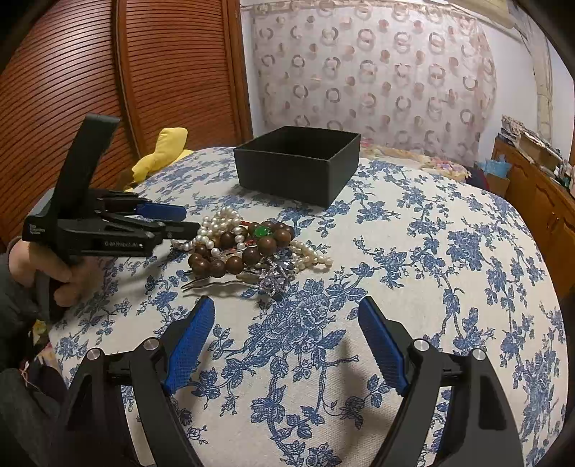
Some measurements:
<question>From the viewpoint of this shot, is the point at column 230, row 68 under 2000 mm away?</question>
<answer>yes</answer>
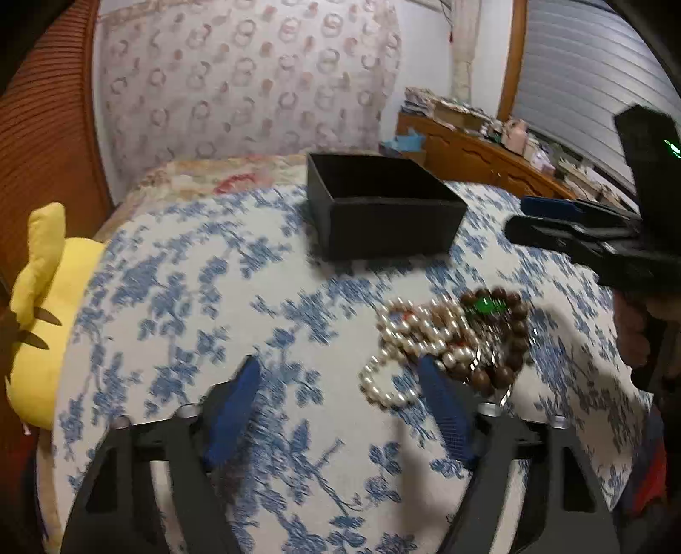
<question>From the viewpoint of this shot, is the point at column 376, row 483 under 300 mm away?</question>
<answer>yes</answer>
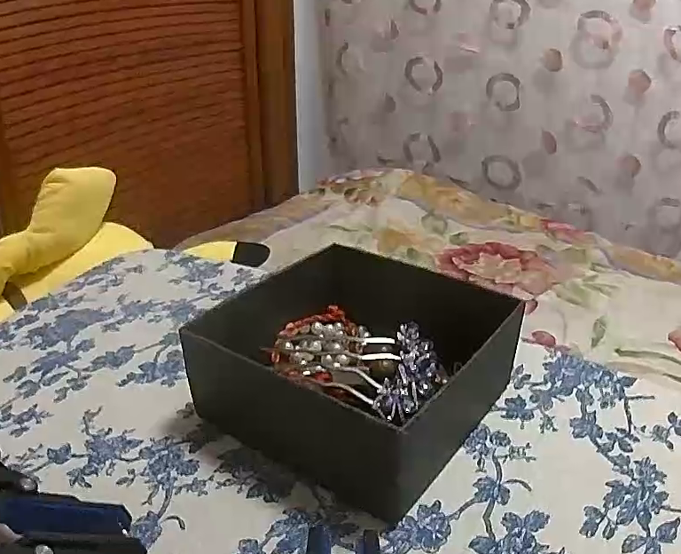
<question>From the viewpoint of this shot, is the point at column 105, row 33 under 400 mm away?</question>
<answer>no</answer>
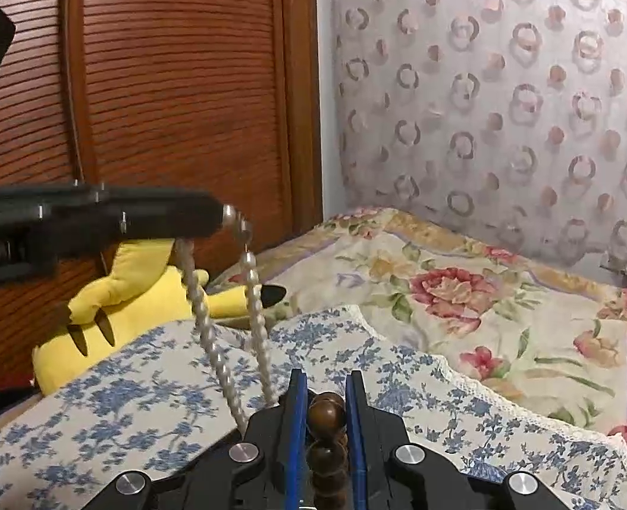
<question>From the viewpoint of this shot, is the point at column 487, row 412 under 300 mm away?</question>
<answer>no</answer>
